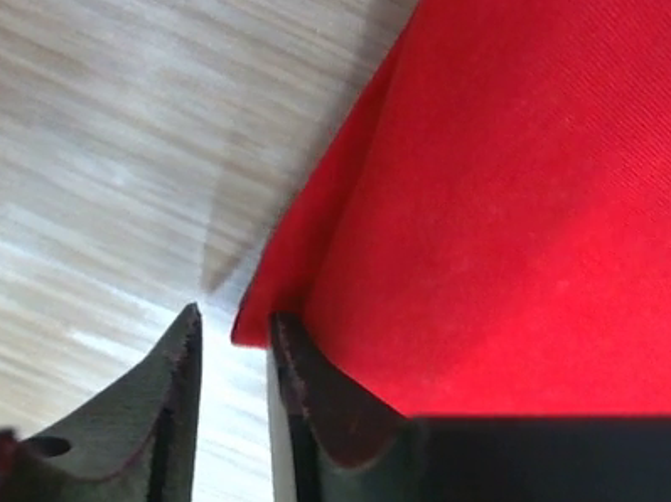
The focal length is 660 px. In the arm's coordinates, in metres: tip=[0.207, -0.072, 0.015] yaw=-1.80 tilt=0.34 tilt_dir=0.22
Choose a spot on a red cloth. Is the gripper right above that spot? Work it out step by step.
Red cloth: at (542, 221)
Spot straight below the gripper: (240, 319)
Gap right in the picture ≈ 0.057 m
Gap up in the picture ≈ 0.035 m
Picture right, in the arm's axes = (cos(yaw), sin(yaw)) = (cos(-1.80), sin(-1.80)) = (-0.227, -0.974)
Picture up, in the arm's axes = (-sin(yaw), cos(yaw)) = (0.974, -0.227)
Move = gap right × picture right + gap up × picture up = 0.057 × (-0.227, -0.974) + 0.035 × (0.974, -0.227) = (0.021, -0.063) m
New position = tip + move = (0.207, -0.072) + (0.021, -0.063) = (0.228, -0.135) m
Length of the move = √(0.021² + (-0.063)²) = 0.066 m
Lined up (within 0.02 m)? 0.066 ≥ 0.02, so no
